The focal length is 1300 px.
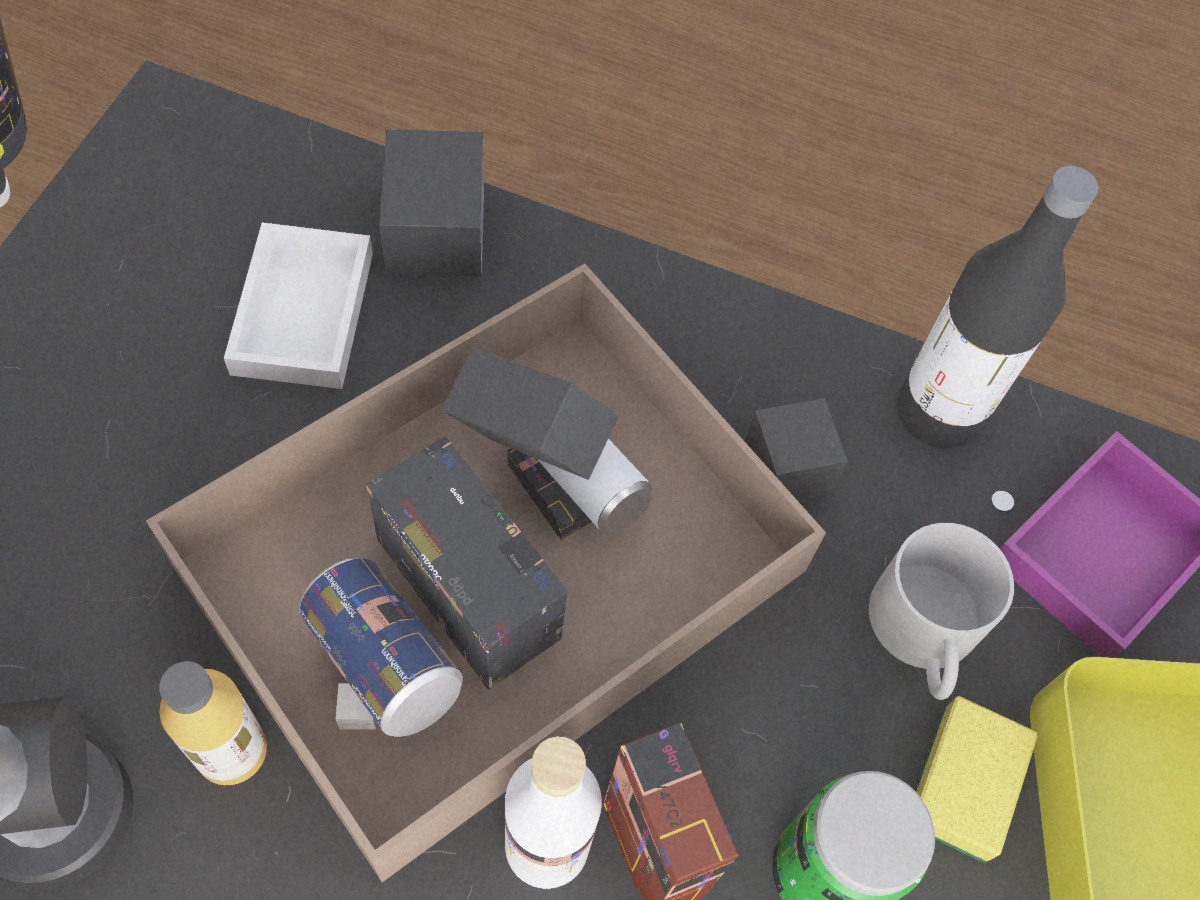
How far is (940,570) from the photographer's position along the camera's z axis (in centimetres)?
104.2

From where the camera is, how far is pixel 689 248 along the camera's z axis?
7.422 feet

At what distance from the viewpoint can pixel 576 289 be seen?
1.086 m

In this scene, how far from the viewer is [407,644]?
0.892 meters

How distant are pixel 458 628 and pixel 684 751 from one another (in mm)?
218

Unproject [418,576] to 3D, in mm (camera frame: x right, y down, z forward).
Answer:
(-134, 94, 960)

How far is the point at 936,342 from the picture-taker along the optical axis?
101.2 cm

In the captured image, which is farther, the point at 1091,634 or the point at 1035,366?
the point at 1035,366

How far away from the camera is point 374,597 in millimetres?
917

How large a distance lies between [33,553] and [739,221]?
5.058ft

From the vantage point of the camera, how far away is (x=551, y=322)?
3.618ft

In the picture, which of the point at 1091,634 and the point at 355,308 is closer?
the point at 1091,634

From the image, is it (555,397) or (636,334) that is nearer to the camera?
(555,397)

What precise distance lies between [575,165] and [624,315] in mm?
1344

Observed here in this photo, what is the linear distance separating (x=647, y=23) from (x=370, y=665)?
1.904 metres

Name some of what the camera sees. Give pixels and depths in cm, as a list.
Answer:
- box [467,561]: 91.5 cm
- tray [1109,546]: 106.3 cm

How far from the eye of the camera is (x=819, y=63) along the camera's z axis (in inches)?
97.89

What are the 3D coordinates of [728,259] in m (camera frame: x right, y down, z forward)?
(0.223, -0.331, 2.257)
